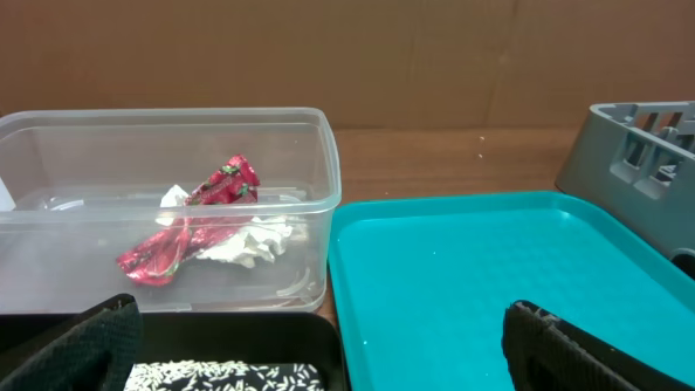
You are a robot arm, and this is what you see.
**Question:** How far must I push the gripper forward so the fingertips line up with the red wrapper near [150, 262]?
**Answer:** 147 mm

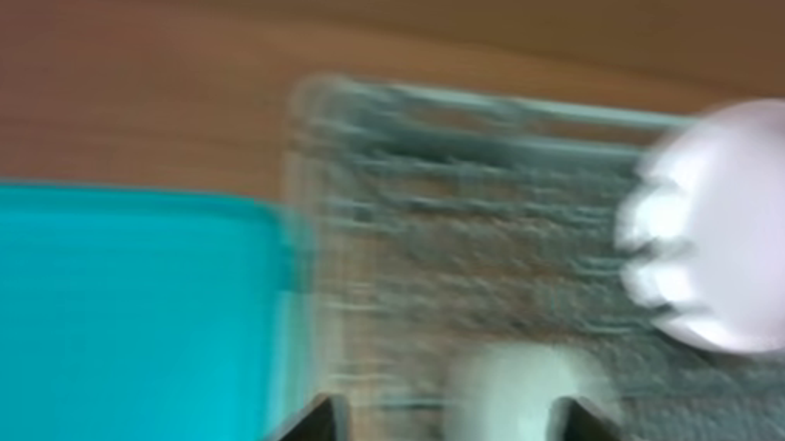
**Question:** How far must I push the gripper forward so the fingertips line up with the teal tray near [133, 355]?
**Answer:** 224 mm

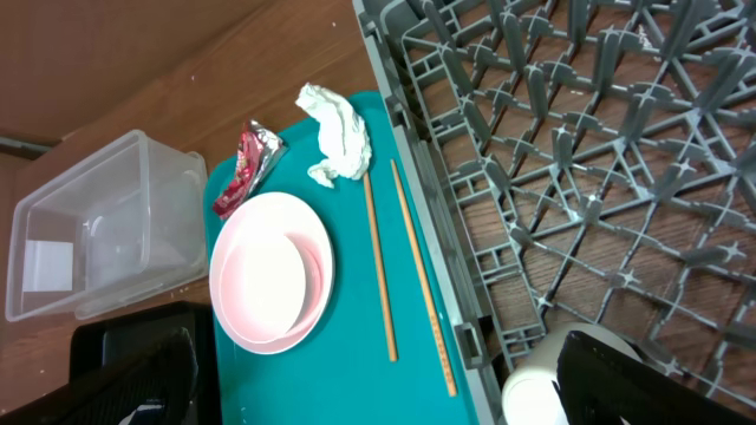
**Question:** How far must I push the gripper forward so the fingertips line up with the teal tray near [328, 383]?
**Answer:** 223 mm

